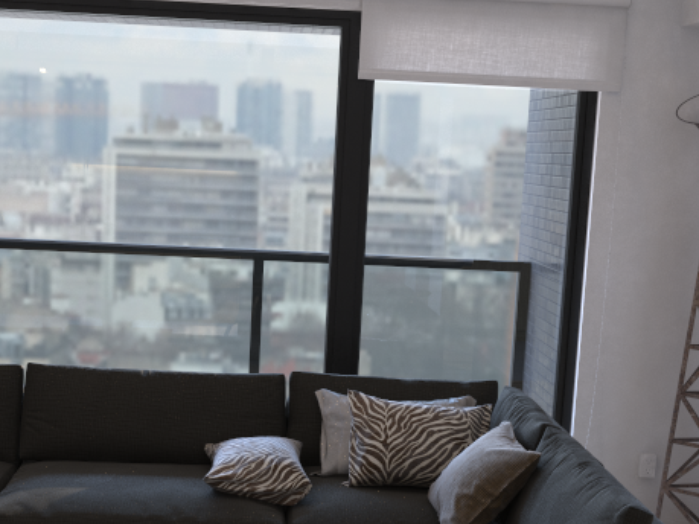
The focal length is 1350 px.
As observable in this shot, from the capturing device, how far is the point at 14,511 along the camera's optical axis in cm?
417

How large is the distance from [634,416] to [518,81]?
4.70 feet

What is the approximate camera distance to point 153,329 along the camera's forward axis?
5431mm

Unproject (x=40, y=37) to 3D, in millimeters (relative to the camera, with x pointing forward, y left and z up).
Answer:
(5308, 1203, 870)

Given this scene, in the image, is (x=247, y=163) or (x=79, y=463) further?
(x=247, y=163)

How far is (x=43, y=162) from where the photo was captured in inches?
211

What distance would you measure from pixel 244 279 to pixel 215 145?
54cm

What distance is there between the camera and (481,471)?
4095 millimetres

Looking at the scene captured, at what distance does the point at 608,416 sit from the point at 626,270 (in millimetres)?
599

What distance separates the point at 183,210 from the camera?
540cm

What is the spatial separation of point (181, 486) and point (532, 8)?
2.31 metres

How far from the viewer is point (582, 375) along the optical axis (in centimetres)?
548

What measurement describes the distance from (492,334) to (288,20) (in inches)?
58.8

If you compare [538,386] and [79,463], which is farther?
[538,386]

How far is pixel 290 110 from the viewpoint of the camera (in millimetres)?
5396

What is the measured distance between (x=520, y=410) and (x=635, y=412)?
1136 millimetres

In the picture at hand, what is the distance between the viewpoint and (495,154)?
547cm

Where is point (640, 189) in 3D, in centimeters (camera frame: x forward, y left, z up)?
(543, -115, 28)

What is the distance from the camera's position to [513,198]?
549cm

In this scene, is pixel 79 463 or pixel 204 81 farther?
pixel 204 81

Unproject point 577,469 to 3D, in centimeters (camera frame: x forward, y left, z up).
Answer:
(376, -64, -58)
